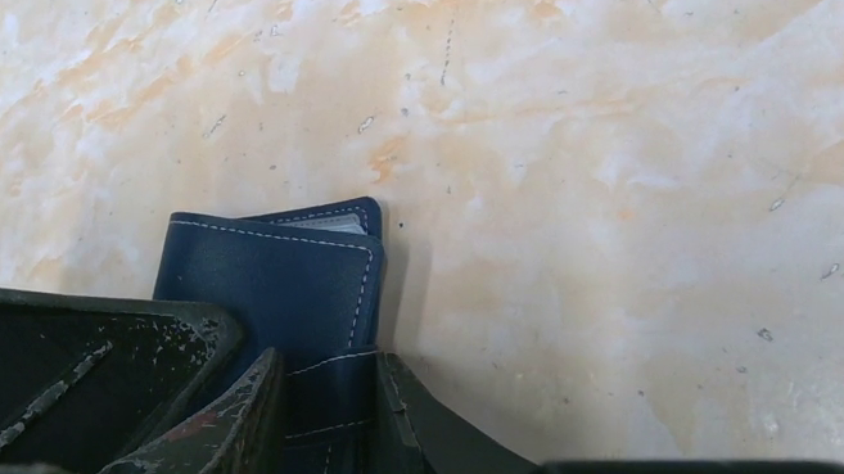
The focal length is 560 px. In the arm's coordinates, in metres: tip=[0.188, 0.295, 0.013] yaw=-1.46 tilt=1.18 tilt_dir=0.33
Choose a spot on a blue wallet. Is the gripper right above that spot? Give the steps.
Blue wallet: at (287, 267)
Where the gripper would land: (334, 363)
Offset right in the picture ~ -0.011 m
Offset up in the picture ~ 0.026 m
Picture right, in the arm's axes = (cos(yaw), sin(yaw)) = (cos(-1.46), sin(-1.46)) = (0.111, -0.994)
Picture up, in the arm's axes = (-sin(yaw), cos(yaw)) = (0.994, 0.111)
Move = offset right * picture right + offset up * picture up = -0.011 * (0.111, -0.994) + 0.026 * (0.994, 0.111) = (0.025, 0.014) m
Goal = tip + move = (0.188, 0.295) + (0.025, 0.014) = (0.213, 0.309) m
Distance to move = sqrt(0.025**2 + 0.014**2) = 0.029 m
Lined up (within 0.02 m)? 0.029 >= 0.02, so no
